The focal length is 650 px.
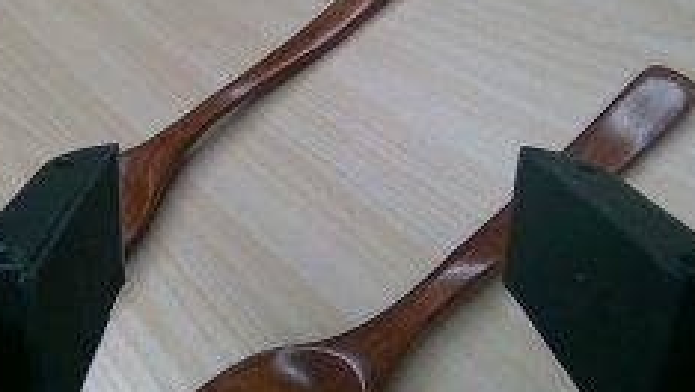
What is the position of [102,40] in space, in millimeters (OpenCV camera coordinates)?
(-100, -63, 249)

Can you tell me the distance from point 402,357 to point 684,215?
0.077 metres

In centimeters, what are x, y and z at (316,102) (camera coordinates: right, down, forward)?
(-1.1, -3.1, 21.2)

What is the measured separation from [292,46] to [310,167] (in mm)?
49

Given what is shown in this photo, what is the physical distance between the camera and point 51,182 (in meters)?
0.082

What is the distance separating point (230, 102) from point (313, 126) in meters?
0.029

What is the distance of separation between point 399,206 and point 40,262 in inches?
5.07

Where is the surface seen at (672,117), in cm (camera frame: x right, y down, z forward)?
(8.4, -2.1, 18.1)

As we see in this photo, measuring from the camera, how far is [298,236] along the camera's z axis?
0.187 metres

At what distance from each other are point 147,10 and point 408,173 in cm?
13.7

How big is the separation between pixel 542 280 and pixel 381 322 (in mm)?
68

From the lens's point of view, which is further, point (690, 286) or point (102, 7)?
point (102, 7)

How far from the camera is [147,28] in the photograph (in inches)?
9.77

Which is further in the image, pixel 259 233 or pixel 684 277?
pixel 259 233

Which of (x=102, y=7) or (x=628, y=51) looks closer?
(x=628, y=51)

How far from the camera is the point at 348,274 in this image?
7.01 inches

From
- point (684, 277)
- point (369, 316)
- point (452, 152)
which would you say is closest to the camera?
point (684, 277)

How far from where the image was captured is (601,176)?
0.305ft

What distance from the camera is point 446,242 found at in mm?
178

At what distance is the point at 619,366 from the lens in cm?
8.2

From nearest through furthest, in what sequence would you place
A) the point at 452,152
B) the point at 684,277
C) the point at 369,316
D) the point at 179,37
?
the point at 684,277 → the point at 369,316 → the point at 452,152 → the point at 179,37

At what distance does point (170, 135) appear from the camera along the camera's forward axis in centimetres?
20.2

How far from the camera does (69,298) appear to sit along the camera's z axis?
0.245 feet
